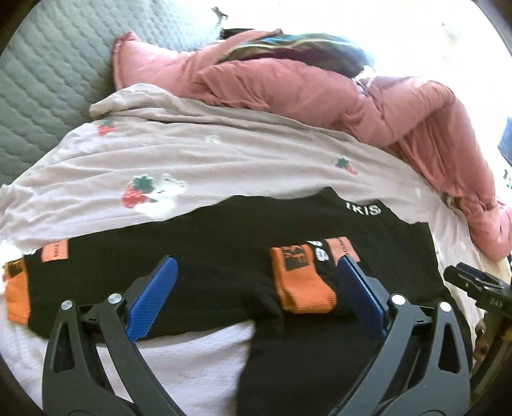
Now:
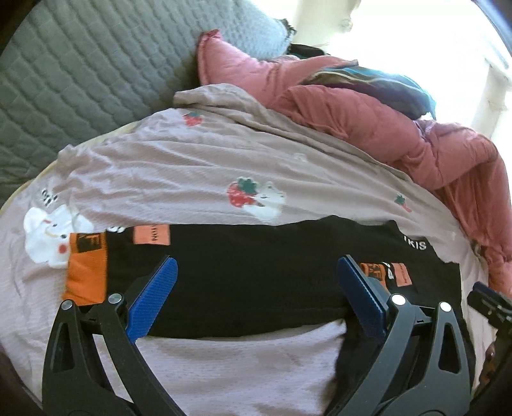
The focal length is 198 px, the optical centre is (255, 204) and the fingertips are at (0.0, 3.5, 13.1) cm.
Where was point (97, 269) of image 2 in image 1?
[23, 289]
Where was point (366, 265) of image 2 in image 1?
[280, 249]
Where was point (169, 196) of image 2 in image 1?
[74, 211]
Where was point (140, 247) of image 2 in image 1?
[47, 264]
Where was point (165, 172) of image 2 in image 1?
[71, 189]
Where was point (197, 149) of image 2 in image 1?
[100, 158]
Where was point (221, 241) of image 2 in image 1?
[108, 246]
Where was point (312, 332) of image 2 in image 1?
[204, 339]
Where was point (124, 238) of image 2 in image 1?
[37, 259]
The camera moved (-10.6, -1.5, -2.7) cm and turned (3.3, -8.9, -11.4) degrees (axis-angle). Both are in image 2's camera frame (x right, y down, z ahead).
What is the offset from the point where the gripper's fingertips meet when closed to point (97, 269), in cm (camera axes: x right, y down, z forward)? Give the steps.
Match in image 1: (23, 289)
Lens distortion: too large to triangulate
Estimated depth ≈ 14.0 cm
Right of the camera ≈ -15.6 cm
Down from the camera ≈ 6.4 cm
Offset = (right, down, depth) − fingertips = (-15.6, 6.4, 14.0) − (0.0, 3.5, 13.1) = (-15.6, 2.9, 0.9) cm
Between the fingers? no
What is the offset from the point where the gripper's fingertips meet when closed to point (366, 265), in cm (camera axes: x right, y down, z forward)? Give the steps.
Match in image 1: (280, 249)
Lens distortion: too large to triangulate
Estimated depth ≈ 23.7 cm
Right of the camera ≈ 15.7 cm
Down from the camera ≈ 8.5 cm
Offset = (right, down, depth) − fingertips = (15.7, 8.5, 23.7) − (0.0, 3.5, 13.1) = (15.7, 5.0, 10.6) cm
Between the fingers? no
